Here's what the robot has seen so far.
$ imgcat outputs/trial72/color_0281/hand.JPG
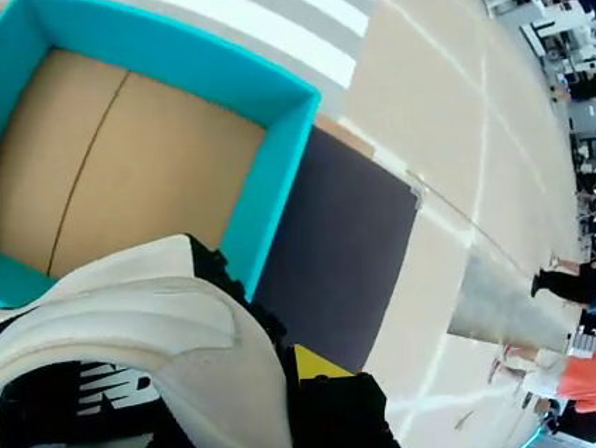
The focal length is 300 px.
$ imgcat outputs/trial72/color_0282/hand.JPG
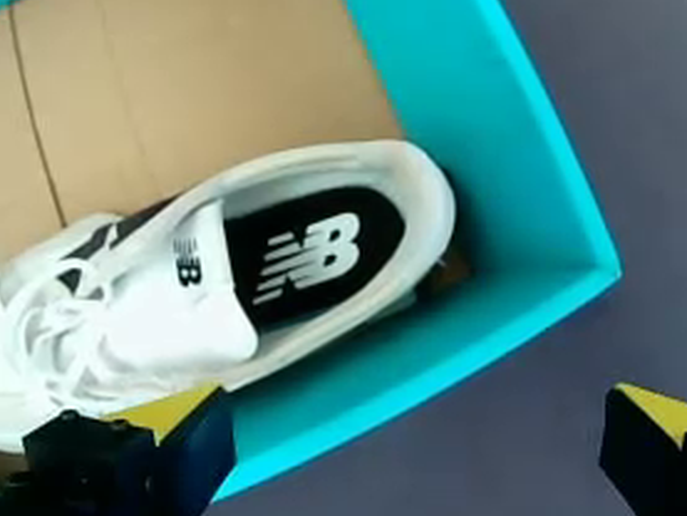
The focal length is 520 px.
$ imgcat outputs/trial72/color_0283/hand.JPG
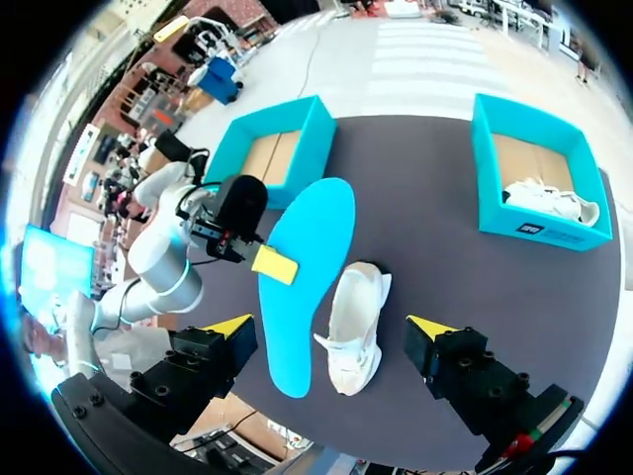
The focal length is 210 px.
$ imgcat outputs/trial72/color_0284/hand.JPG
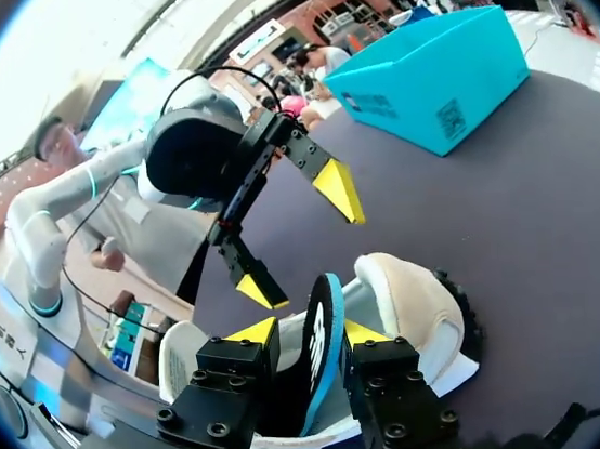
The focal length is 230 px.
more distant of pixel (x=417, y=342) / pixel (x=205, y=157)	Pixel (x=205, y=157).
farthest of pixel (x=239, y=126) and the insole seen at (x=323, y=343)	Pixel (x=239, y=126).
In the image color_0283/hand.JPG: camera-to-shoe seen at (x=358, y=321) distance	14 inches.
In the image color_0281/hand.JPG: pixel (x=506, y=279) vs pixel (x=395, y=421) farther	Pixel (x=506, y=279).
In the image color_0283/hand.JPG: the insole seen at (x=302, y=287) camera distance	7 inches.
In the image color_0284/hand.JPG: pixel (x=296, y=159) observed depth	6 inches.
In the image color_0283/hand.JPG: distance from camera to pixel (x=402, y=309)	16 inches.
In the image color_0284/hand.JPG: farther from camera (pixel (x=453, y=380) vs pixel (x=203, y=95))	Pixel (x=203, y=95).
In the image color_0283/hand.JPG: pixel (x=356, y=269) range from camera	14 inches.
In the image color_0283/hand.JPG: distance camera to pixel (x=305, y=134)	17 inches.
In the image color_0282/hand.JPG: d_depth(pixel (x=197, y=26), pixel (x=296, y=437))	5 inches.
